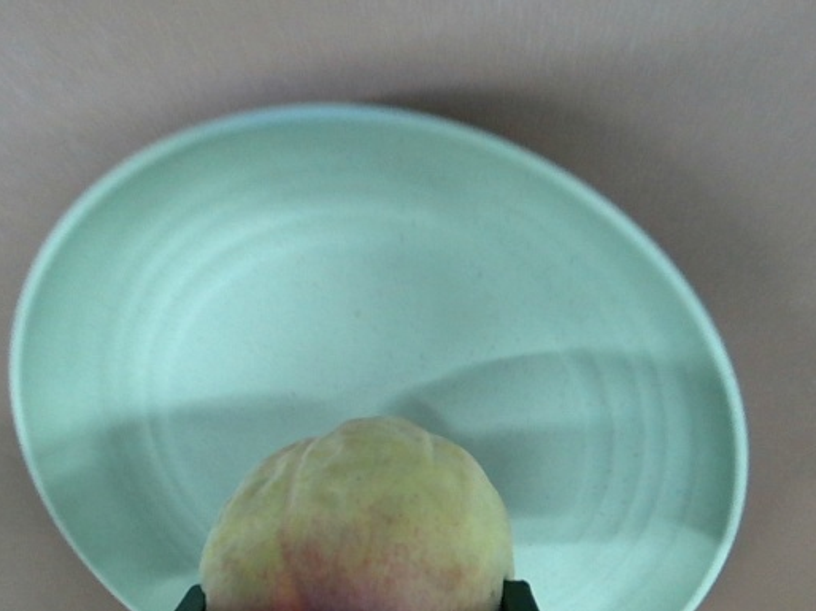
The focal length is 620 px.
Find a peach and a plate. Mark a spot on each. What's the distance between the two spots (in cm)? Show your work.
Peach: pixel (357, 573), depth ≈ 12.4 cm
Plate: pixel (367, 303), depth ≈ 18.5 cm
Difference across the image ≈ 6.2 cm
Depth difference = 18.5 − 12.4 = 6.1 cm
Total distance = √(difference across the image² + depth difference²) = √(6.2² + 6.1²) = 8.7 cm
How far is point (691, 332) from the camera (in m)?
0.162
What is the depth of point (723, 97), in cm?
14.9
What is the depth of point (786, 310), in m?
0.170
